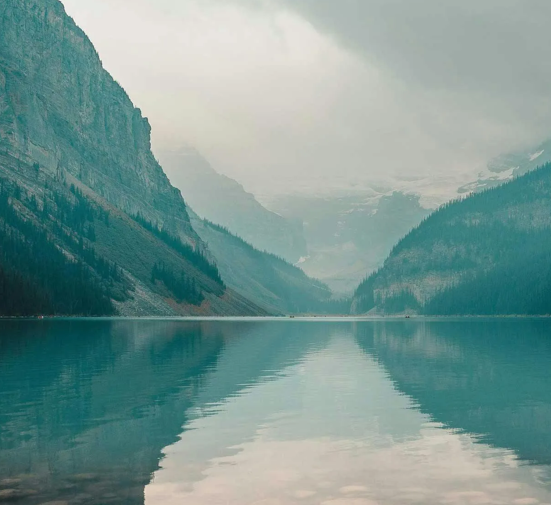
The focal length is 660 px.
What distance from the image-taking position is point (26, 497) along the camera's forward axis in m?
21.7

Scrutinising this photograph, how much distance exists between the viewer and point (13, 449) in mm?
29274

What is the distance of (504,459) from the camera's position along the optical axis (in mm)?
26500

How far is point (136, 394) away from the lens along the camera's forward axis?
1867 inches

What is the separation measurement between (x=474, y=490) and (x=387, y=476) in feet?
11.1

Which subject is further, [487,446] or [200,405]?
[200,405]

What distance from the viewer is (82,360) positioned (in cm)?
7427

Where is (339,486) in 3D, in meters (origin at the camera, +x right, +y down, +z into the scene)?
(2.28, 8.18, 22.79)

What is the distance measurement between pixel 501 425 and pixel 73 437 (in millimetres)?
21701

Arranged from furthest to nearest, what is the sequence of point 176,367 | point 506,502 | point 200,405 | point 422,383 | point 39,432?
1. point 176,367
2. point 422,383
3. point 200,405
4. point 39,432
5. point 506,502

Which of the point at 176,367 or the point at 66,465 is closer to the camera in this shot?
the point at 66,465

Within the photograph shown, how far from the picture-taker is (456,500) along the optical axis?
2071 cm

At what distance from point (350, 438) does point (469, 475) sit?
8.68 meters

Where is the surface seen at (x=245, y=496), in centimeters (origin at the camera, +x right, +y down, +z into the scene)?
(-95, 804, 2182)

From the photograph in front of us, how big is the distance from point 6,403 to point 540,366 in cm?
5160

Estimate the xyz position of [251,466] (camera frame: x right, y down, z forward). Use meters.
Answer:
(-0.89, 8.45, 26.15)

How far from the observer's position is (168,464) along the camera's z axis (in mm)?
26223

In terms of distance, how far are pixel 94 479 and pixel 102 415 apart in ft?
47.8

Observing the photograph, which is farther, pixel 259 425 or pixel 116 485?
pixel 259 425

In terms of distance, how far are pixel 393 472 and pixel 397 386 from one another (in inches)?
1150

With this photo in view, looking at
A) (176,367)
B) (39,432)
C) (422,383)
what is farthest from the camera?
(176,367)

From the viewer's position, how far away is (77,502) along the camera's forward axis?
21043 millimetres

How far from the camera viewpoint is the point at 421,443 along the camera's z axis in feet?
98.5
